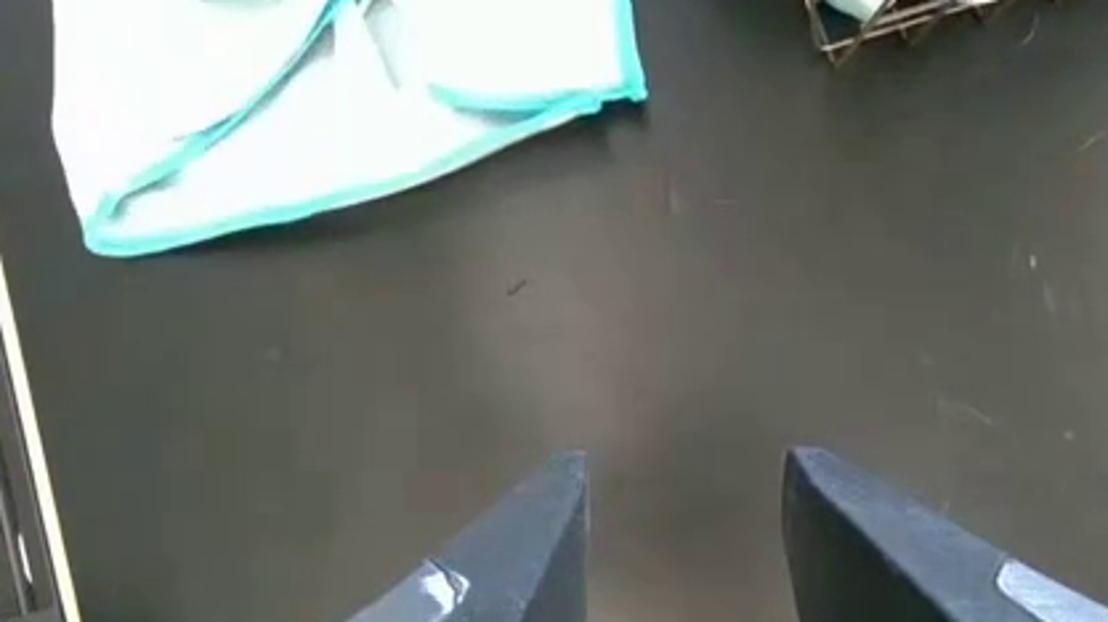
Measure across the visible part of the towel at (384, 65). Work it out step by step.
Actual size ≈ 19.3 cm
Edges: (59, 65), (639, 65)
Apparent size = 639 − 59 = 580 px
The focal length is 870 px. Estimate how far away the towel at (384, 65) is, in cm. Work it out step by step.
Depth = focal length × actual size / apparent size = 870 × 19.3 / 580 = 28.9 cm
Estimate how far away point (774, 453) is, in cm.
27.1
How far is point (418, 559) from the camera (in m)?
0.274
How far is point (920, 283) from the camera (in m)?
0.274
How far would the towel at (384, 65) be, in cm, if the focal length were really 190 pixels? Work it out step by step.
Depth = focal length × actual size / apparent size = 190 × 19.3 / 580 = 6.3 cm
